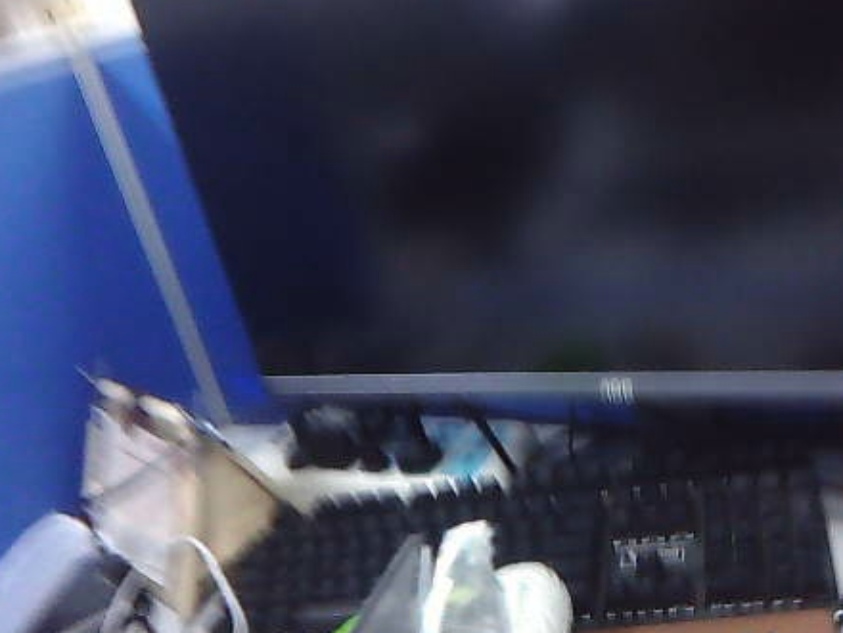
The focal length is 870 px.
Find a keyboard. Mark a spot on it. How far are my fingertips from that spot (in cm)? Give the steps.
Where the fingertips would meet: at (431, 546), depth ~ 9.6 cm
Keyboard: at (665, 539), depth ~ 57.8 cm
Ahead = object depth - fingertip depth = 57.8 - 9.6 = 48.2 cm
Right of the fingertips ~ 11.0 cm
Down from the fingertips ~ 18.3 cm
Straight-line distance = sqrt(ahead**2 + right**2 + down**2) = sqrt(48.2**2 + 11.0**2 + 18.3**2) = 52.7 cm
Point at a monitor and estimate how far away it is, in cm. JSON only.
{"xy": [713, 98], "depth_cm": 49.2}
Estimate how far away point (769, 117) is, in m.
0.483
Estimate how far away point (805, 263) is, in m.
0.503
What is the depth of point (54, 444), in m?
0.797
